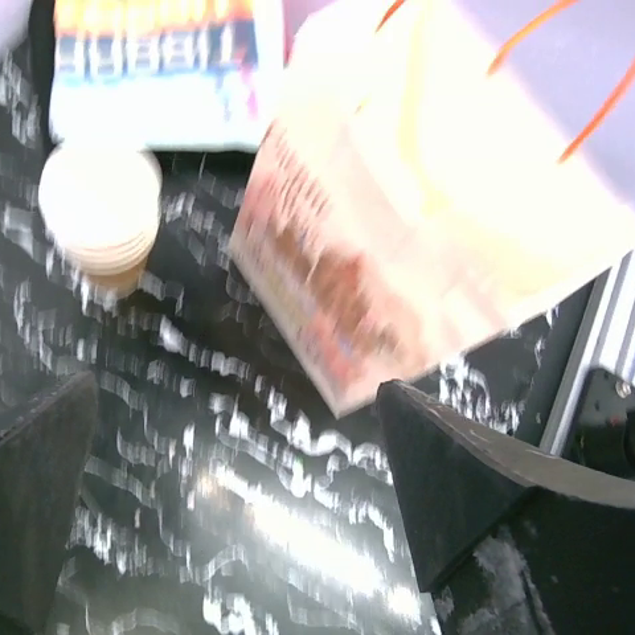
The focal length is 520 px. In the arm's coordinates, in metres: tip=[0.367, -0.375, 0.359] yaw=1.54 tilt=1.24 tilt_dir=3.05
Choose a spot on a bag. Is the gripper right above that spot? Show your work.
Bag: at (413, 221)
Spot straight below the gripper: (176, 479)
Error right in the image ~ 0.108 m
Error up in the image ~ 0.120 m
Image right, in the arm's axes = (cos(yaw), sin(yaw)) = (cos(1.54), sin(1.54)) = (0.031, 1.000)
Image up, in the arm's axes = (-sin(yaw), cos(yaw)) = (-1.000, 0.031)
Move = error right * image right + error up * image up = 0.108 * (0.031, 1.000) + 0.120 * (-1.000, 0.031) = (-0.117, 0.112) m
Target = tip + move = (0.367, -0.375) + (-0.117, 0.112) = (0.250, -0.263) m
Length of the move = sqrt((-0.117)**2 + 0.112**2) = 0.162 m
Lined up (within 0.02 m)? 0.162 >= 0.02, so no
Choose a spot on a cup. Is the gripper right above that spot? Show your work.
Cup: at (99, 192)
Spot straight below the gripper: (176, 479)
Error right in the image ~ -0.077 m
Error up in the image ~ 0.193 m
Image right, in the arm's axes = (cos(yaw), sin(yaw)) = (cos(1.54), sin(1.54)) = (0.031, 1.000)
Image up, in the arm's axes = (-sin(yaw), cos(yaw)) = (-1.000, 0.031)
Move = error right * image right + error up * image up = -0.077 * (0.031, 1.000) + 0.193 * (-1.000, 0.031) = (-0.195, -0.071) m
Target = tip + move = (0.367, -0.375) + (-0.195, -0.071) = (0.172, -0.446) m
Length of the move = sqrt((-0.195)**2 + (-0.071)**2) = 0.208 m
Lined up (within 0.02 m)? 0.208 >= 0.02, so no
